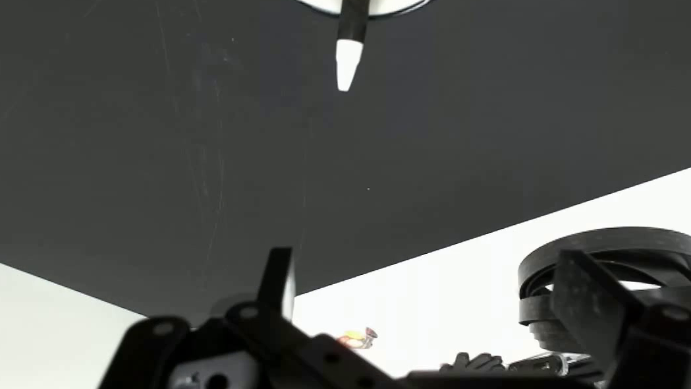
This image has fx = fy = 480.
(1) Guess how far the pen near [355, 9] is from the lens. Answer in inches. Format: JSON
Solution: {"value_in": 7.5}
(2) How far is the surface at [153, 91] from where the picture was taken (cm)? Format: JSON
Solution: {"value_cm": 37.2}
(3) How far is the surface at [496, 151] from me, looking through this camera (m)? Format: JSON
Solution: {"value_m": 0.394}
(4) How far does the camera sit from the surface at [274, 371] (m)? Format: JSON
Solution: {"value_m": 0.095}
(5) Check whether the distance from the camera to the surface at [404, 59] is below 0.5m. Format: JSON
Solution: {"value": true}
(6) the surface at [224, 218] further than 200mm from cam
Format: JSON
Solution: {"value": true}
